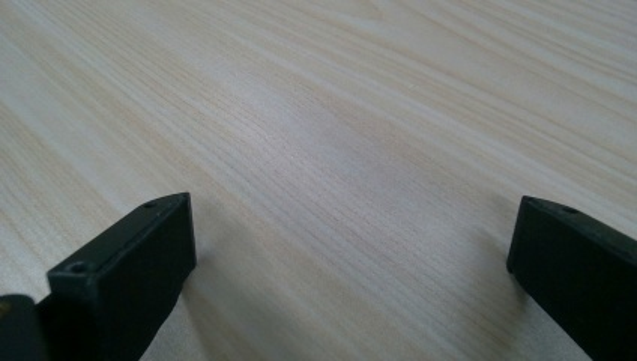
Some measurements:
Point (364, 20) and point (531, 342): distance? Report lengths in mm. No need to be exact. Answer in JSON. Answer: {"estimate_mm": 136}
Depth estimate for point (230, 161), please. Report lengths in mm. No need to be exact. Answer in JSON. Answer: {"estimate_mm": 115}
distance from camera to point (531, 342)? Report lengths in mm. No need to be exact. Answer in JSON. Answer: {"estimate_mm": 89}
